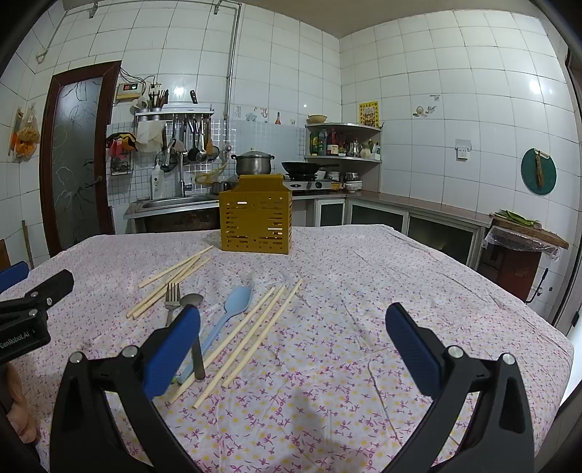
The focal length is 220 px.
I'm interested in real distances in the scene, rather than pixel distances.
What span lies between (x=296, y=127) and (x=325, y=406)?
7.102ft

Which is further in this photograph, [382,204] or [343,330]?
[382,204]

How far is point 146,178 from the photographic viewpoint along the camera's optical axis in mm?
1321

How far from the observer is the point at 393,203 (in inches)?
54.28

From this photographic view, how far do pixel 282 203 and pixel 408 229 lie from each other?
118.5cm

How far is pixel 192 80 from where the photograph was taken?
127.9 centimetres

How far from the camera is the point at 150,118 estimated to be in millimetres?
1139

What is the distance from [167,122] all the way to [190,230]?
0.845m

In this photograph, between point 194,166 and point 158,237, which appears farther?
point 194,166

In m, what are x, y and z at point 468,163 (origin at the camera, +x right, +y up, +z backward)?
(1.391, 0.591, -1.283)

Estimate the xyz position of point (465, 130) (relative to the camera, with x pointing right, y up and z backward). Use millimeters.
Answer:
(1383, 867, -1220)

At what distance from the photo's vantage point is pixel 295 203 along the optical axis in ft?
4.973

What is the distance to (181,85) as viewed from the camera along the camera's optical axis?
124.4 cm

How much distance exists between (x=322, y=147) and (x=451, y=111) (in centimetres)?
127.7

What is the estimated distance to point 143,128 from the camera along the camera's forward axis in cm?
107.5

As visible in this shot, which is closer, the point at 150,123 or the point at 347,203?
the point at 150,123

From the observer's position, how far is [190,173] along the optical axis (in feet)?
4.803
